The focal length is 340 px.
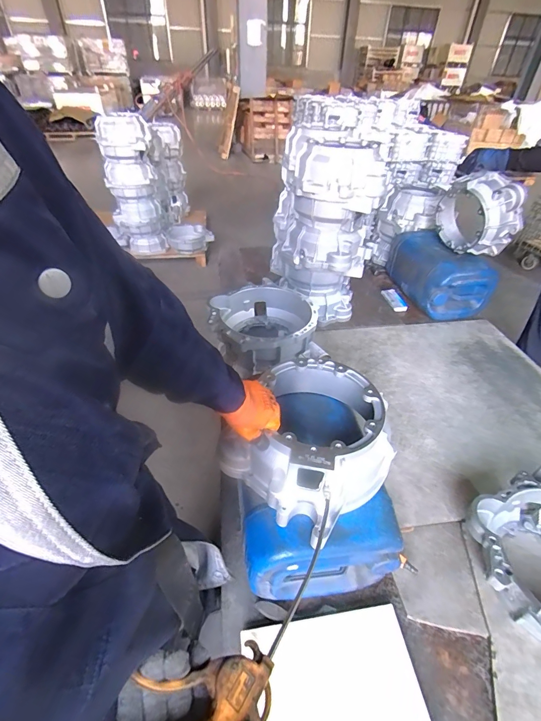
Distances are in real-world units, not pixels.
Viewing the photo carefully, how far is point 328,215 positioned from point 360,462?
2.856ft

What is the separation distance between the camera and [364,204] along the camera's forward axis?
1.094m

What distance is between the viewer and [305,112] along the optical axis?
7.565ft

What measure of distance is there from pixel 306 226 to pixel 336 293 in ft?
0.944

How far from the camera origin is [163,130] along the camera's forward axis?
7.709 ft

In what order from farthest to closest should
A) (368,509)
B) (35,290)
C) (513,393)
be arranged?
1. (513,393)
2. (368,509)
3. (35,290)

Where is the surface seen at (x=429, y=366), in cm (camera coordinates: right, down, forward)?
(54.7, 2.2, 118.2)

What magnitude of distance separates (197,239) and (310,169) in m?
1.479

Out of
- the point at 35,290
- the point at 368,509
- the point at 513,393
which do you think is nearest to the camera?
the point at 35,290

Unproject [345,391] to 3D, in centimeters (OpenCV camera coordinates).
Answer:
(16.5, 6.8, 75.4)

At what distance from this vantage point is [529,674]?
1.927 ft

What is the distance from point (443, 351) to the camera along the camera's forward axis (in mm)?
1250

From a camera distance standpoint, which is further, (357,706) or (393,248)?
(393,248)

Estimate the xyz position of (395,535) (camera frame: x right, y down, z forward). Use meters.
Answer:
(0.214, 0.301, 0.588)

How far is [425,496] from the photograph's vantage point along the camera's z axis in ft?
2.728

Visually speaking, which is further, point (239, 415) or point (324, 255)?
point (324, 255)

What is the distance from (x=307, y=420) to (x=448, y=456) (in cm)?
43.4

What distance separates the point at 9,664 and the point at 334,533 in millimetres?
507

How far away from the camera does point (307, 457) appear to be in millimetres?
536

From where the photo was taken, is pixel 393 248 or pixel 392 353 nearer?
pixel 392 353

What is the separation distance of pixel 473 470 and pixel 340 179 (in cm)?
90.5

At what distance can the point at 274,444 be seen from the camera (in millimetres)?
563

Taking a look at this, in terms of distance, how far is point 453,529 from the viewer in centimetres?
77.3
